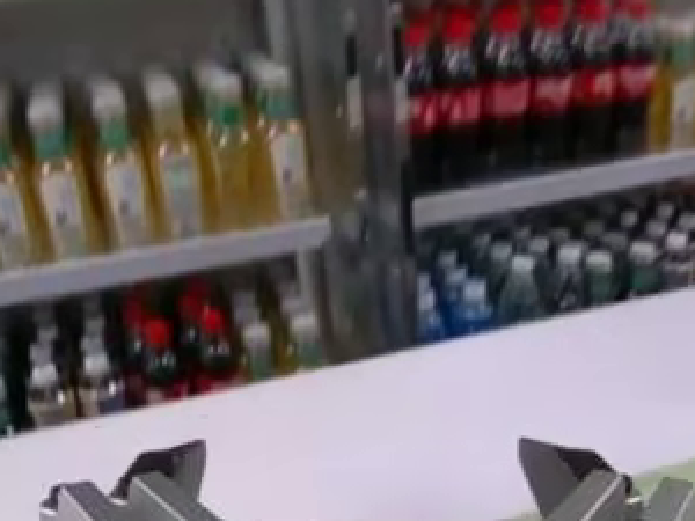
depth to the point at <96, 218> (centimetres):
96
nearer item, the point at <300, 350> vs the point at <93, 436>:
point at <93, 436>
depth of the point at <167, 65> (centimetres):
113
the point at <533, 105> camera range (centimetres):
111
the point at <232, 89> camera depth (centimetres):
97
